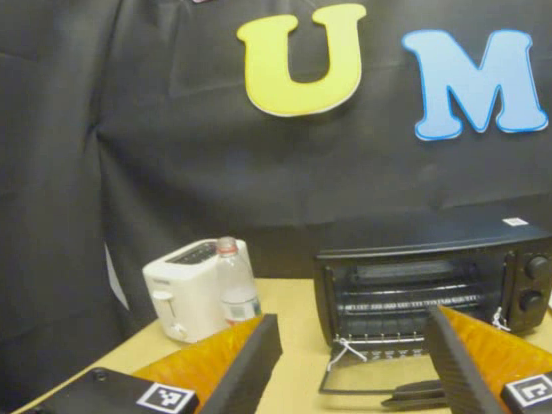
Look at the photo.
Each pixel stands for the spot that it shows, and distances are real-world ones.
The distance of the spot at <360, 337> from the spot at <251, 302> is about 192 mm.
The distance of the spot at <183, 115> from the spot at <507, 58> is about 921 mm.
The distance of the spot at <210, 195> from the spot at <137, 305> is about 560 mm.
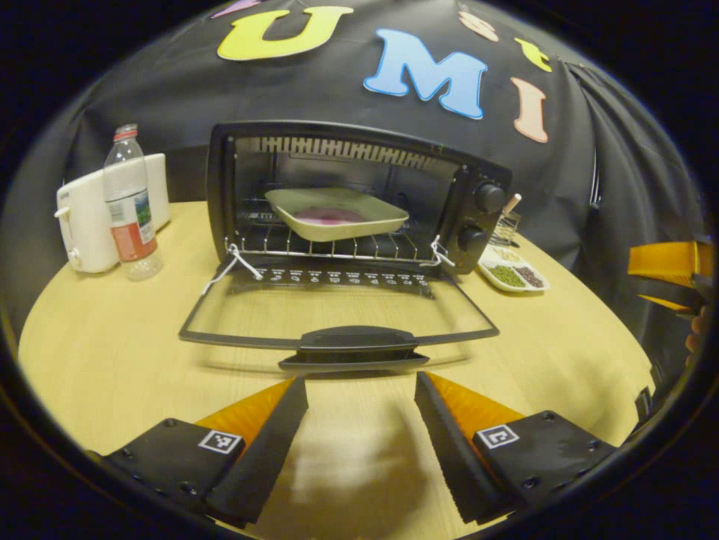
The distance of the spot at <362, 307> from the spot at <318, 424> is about 156 mm.
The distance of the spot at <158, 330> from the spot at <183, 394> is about 96 mm.
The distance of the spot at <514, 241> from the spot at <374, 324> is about 600 mm.
